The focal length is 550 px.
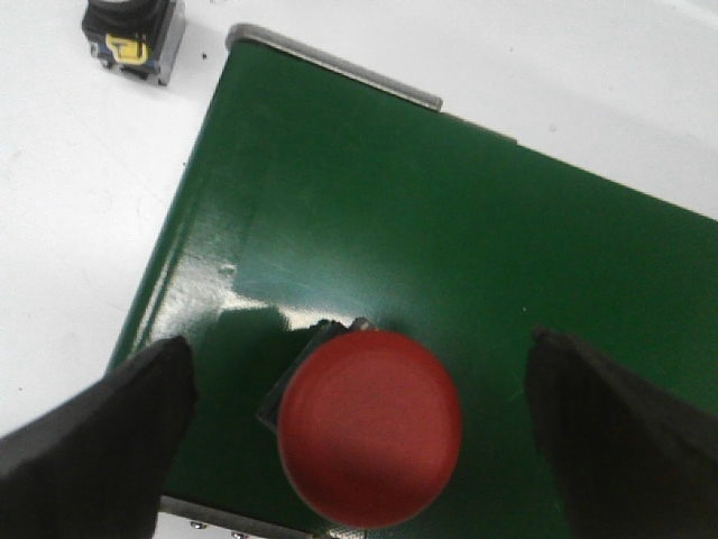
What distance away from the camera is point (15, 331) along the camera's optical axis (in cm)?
23.1

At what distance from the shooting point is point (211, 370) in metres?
0.180

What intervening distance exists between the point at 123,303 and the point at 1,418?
0.210 feet

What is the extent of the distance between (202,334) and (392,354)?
84 mm

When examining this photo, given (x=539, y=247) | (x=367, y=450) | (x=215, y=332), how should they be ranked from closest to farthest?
1. (x=367, y=450)
2. (x=215, y=332)
3. (x=539, y=247)

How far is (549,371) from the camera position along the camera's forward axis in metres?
0.108

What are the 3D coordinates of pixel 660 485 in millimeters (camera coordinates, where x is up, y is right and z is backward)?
(-32, 40, -73)

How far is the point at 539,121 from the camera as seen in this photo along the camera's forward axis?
0.294m

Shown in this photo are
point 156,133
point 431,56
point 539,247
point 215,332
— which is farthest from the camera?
point 431,56

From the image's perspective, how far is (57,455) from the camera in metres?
0.070

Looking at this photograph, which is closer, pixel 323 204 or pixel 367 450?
pixel 367 450

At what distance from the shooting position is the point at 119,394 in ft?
0.285

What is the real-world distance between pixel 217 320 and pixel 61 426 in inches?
4.23

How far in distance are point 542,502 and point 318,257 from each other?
0.380 feet

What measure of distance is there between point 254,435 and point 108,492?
0.328ft

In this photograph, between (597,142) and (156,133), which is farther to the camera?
(597,142)

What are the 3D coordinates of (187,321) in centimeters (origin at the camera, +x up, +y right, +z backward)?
(-2.5, -5.6, -18.1)

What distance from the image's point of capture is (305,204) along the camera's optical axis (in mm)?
194

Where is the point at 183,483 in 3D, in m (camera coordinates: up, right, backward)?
(-0.074, -0.054, -0.171)

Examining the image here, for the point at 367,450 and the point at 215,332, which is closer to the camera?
the point at 367,450

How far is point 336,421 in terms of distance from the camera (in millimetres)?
116

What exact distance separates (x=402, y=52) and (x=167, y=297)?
0.178m

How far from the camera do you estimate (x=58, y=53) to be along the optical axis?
0.824 ft
